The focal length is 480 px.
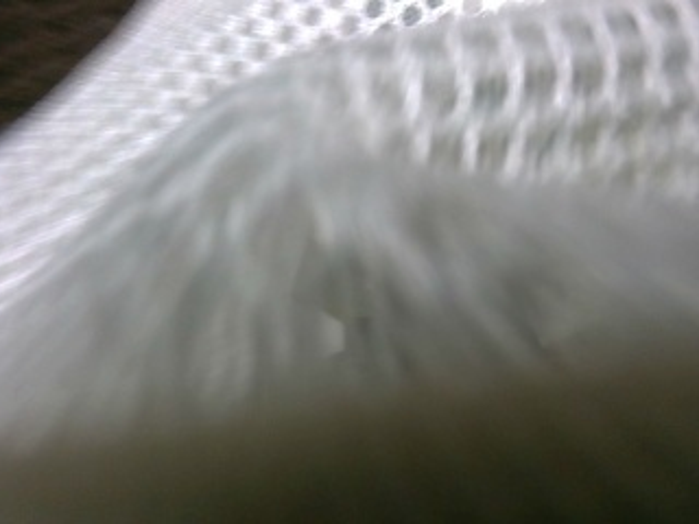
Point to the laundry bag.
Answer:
(389, 219)

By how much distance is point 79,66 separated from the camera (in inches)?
7.54

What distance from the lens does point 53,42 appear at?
180mm

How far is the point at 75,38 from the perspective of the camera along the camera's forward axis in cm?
18.6

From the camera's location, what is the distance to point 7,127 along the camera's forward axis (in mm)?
178

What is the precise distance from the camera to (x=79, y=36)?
0.187 m
